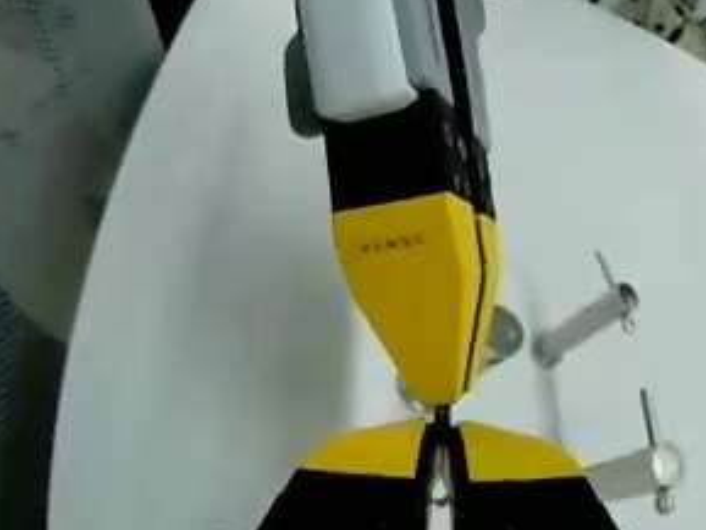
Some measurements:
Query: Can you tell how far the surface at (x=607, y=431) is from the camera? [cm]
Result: 23.2 cm
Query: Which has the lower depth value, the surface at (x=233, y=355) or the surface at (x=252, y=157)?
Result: the surface at (x=233, y=355)
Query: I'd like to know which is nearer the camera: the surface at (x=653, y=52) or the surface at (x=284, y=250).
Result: the surface at (x=284, y=250)
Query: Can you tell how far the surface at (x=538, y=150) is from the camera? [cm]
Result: 32.8 cm
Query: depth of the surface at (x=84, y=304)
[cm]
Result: 19.2 cm
